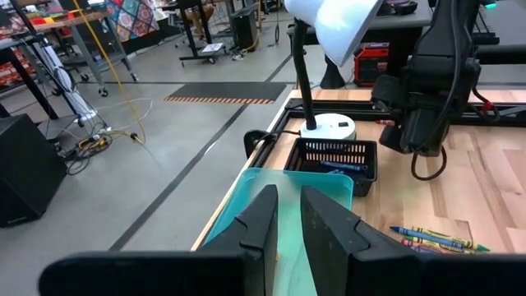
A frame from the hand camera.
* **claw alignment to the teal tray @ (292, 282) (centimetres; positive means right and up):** (2.7, -23.7)
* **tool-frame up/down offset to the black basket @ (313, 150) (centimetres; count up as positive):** -13.2
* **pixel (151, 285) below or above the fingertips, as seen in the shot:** below
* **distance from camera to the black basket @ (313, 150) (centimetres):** 54.7
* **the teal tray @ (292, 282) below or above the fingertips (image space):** below
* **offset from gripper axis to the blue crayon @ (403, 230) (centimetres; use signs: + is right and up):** (19.3, -19.0)
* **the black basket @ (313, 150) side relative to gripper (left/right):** right
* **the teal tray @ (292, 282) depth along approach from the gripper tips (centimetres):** 18.2
